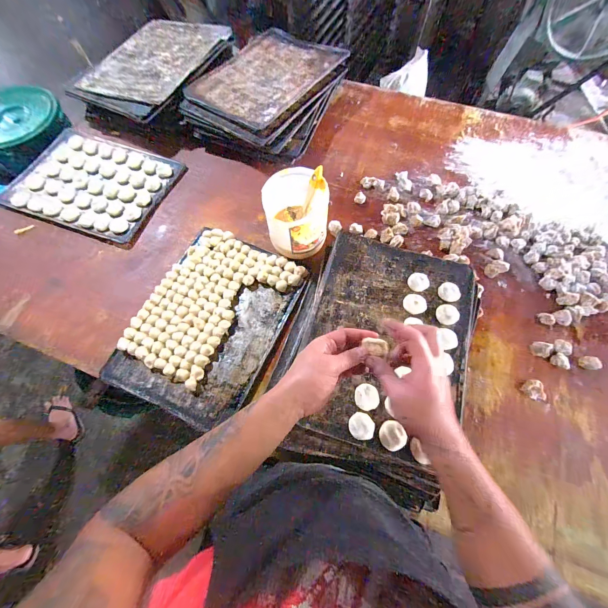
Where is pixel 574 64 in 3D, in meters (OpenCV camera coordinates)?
(1.301, -1.151, 1.353)

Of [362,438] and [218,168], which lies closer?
[362,438]

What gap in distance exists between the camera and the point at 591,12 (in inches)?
45.47

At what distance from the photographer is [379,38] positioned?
1.834m

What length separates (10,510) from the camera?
0.332m

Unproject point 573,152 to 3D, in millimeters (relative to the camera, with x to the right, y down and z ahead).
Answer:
(829, -466, 865)

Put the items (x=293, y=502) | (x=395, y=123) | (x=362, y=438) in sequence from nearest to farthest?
(x=293, y=502) → (x=362, y=438) → (x=395, y=123)

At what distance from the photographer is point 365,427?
50.6 cm

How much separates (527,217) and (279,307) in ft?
2.318

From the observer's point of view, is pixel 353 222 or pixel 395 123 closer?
pixel 353 222

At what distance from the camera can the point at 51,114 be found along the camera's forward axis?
133.3 cm

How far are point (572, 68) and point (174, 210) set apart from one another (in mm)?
1976

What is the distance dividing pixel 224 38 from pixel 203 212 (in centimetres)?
68.7

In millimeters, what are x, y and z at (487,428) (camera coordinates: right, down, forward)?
(378, 257, 582)

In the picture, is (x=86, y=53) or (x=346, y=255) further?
(x=86, y=53)

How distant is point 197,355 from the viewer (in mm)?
628

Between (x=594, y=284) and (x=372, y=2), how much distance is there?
6.898ft

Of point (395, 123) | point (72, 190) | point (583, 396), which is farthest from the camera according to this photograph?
point (395, 123)

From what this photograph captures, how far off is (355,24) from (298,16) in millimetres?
370

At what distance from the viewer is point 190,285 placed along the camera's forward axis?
69.4cm

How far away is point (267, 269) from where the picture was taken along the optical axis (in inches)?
27.83

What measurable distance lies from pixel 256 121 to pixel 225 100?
153mm

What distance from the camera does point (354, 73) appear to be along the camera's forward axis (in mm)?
1959
